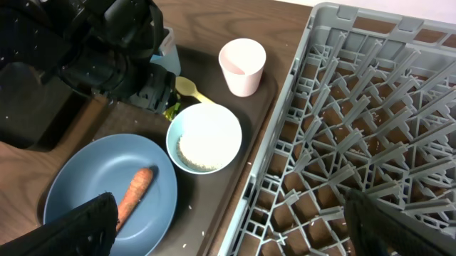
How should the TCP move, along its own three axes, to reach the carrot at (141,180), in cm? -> left by 13.5 cm, then down by 15.9 cm, then forward by 22.4 cm
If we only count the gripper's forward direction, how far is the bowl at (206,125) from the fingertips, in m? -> about 0.299 m
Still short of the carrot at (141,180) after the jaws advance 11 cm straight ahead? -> yes
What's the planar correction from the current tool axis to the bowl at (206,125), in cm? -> left by 3.5 cm, then down by 9.6 cm
